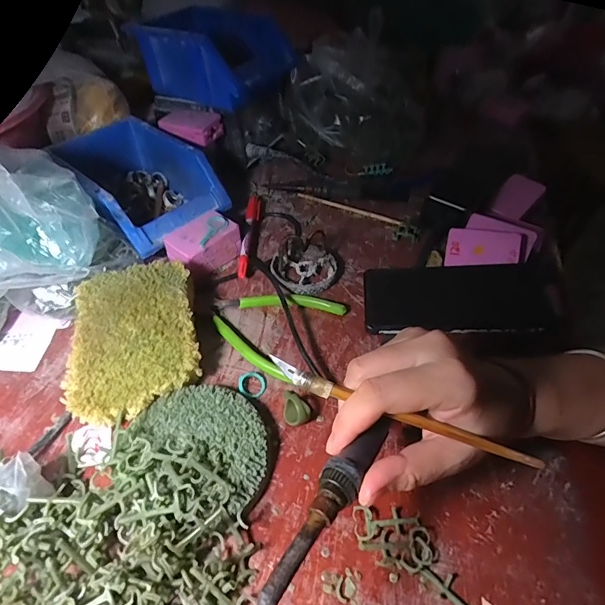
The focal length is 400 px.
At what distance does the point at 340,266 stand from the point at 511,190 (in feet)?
0.911

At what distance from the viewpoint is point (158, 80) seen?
522 millimetres

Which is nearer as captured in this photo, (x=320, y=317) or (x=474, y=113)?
(x=320, y=317)

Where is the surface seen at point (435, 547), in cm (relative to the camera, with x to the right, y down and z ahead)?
(8.6, 15.9, 26.1)

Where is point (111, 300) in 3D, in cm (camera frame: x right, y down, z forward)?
(-15.9, -0.1, 33.5)

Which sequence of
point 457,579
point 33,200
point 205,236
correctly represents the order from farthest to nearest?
1. point 205,236
2. point 33,200
3. point 457,579

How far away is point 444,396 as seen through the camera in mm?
210

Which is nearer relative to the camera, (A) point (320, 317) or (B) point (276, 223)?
(A) point (320, 317)

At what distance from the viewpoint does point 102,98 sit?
1.632ft

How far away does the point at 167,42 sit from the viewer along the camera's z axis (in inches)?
18.53

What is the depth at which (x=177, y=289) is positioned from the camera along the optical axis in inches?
13.65

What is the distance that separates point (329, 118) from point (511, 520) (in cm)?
46.3

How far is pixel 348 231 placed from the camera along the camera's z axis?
486mm

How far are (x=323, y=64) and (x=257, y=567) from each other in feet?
1.759

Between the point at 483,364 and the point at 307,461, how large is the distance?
0.142 metres

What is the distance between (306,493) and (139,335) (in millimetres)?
174

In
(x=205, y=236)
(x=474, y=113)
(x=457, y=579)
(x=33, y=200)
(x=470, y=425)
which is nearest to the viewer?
(x=470, y=425)

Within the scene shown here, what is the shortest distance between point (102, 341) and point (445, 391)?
0.833 ft

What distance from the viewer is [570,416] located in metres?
0.270

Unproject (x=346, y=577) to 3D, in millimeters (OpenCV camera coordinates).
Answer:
(27, 170, 249)

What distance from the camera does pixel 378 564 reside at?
25.3cm

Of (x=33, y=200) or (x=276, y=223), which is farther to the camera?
(x=276, y=223)

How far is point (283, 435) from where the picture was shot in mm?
311
